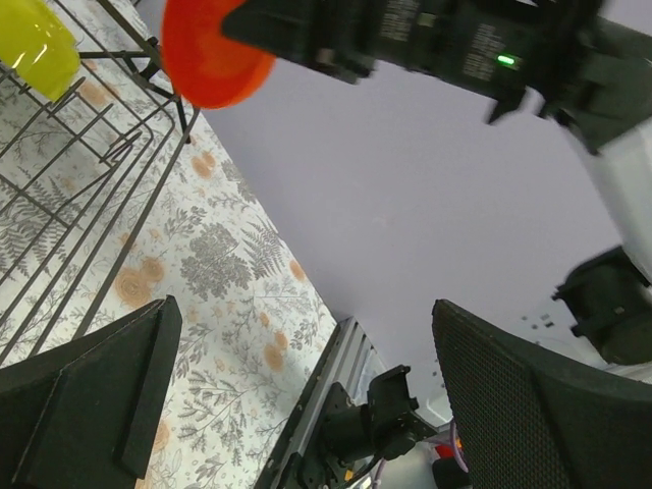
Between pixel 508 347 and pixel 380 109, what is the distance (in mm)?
703

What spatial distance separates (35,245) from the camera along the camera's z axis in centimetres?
36.1

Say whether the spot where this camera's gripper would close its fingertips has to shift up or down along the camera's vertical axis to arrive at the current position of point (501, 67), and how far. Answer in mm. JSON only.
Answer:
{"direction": "up", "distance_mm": 128}

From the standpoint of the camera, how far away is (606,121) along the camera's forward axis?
0.282m

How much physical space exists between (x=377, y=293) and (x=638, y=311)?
1.621 feet

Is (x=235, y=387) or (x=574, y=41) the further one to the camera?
(x=235, y=387)

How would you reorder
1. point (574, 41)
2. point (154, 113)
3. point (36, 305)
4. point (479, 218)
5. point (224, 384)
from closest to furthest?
1. point (574, 41)
2. point (36, 305)
3. point (224, 384)
4. point (154, 113)
5. point (479, 218)

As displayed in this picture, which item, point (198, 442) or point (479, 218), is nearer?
point (198, 442)

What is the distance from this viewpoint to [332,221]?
2.722ft

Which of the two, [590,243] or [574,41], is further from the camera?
[590,243]

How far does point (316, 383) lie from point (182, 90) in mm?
449

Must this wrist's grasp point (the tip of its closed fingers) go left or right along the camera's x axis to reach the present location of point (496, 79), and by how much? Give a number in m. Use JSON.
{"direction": "right", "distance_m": 0.114}

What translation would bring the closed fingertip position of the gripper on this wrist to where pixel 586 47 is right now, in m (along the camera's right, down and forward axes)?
(0.159, -0.134, 0.109)

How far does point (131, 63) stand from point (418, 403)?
0.590 meters

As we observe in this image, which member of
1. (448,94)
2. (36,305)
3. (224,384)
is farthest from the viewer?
(448,94)

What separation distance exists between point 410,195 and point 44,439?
2.461ft

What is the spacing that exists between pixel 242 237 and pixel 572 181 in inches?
21.13

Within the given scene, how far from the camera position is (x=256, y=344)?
1.834ft

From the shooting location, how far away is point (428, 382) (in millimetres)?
522

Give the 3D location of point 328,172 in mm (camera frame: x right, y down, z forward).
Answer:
(3, -131, 804)

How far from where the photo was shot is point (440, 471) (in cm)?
80.5

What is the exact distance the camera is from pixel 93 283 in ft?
1.287

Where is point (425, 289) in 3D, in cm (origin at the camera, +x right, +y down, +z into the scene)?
(18.6, 8.6, 83.3)

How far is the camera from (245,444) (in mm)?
456

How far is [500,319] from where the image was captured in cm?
82.1

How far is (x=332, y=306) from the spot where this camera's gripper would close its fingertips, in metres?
0.742

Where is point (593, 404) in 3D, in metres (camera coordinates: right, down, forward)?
(0.039, 0.024, 0.065)
